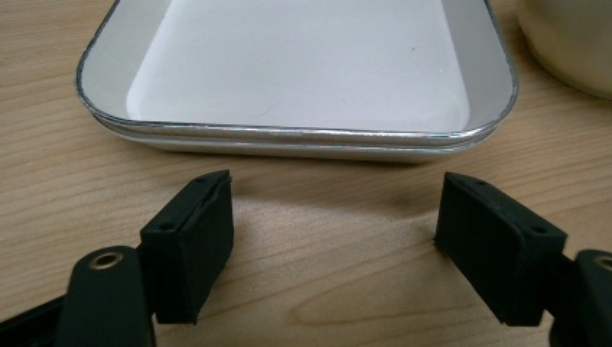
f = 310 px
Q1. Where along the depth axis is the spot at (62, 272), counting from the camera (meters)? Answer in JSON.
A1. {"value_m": 0.100}

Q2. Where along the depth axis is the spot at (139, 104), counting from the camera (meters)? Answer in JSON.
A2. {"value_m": 0.126}

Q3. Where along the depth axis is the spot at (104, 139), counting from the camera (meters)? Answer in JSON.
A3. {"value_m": 0.125}

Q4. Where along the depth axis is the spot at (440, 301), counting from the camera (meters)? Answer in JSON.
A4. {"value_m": 0.096}

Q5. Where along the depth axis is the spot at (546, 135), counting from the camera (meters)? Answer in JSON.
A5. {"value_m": 0.128}

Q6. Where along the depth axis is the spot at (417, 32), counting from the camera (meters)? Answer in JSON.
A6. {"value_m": 0.147}

